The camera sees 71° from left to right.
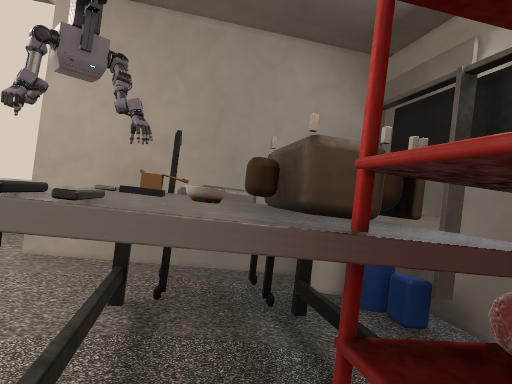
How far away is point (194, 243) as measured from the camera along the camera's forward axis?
1.765 ft

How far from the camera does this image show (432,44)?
12.301 feet

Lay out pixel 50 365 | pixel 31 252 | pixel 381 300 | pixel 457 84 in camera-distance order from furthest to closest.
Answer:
pixel 31 252 → pixel 381 300 → pixel 457 84 → pixel 50 365

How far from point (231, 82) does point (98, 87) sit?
1456 millimetres

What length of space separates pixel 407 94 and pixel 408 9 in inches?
35.55

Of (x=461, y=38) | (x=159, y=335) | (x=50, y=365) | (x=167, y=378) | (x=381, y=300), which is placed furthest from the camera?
(x=461, y=38)

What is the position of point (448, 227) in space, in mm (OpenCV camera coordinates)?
(1390, 256, 2583)

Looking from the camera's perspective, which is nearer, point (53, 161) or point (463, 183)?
point (463, 183)

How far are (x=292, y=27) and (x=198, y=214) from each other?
13.163ft

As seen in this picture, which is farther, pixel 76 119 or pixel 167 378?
pixel 76 119

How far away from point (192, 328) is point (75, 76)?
1.740 metres

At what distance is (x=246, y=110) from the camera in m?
4.206

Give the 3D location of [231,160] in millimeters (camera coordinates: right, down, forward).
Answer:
(-286, -367, 4173)

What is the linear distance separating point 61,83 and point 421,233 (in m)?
3.992

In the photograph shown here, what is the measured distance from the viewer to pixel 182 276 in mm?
3565

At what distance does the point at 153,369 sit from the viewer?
1.687m

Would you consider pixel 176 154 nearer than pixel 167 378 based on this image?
No

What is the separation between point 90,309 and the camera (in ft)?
5.218

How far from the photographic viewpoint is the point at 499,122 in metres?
2.535

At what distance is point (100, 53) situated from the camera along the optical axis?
220.3 centimetres

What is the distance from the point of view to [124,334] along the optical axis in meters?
2.036

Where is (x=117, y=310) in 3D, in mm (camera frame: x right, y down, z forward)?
(-930, 796, 2402)

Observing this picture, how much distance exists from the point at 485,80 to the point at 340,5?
1575 millimetres
